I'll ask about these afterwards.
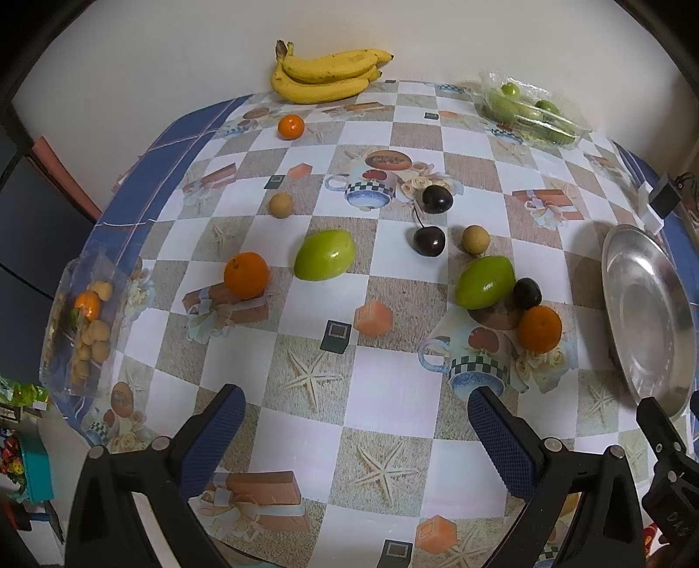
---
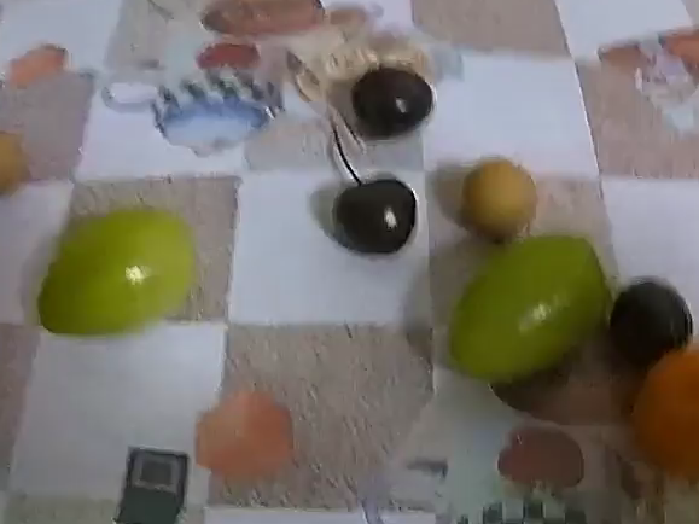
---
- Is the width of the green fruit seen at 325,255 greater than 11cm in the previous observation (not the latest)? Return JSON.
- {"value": false}
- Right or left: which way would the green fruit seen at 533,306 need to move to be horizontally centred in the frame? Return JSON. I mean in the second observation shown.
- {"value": "left"}
